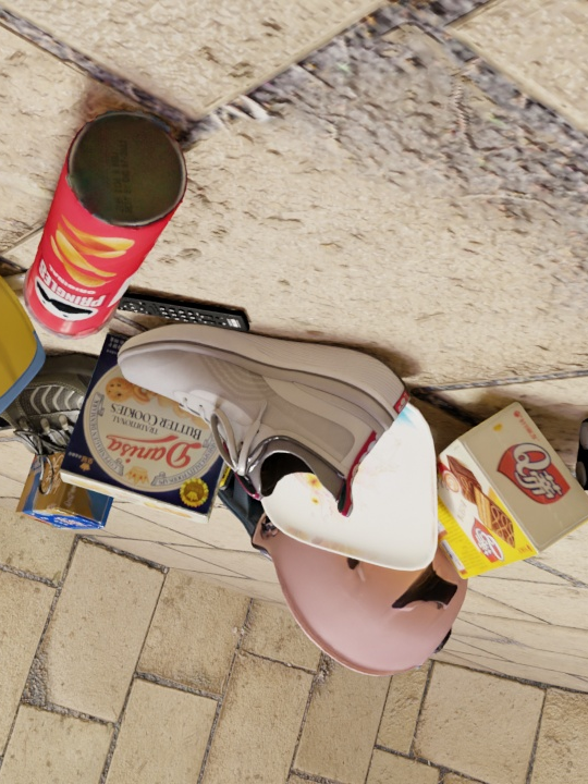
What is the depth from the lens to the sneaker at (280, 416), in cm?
83.8
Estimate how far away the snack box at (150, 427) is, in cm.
93.3
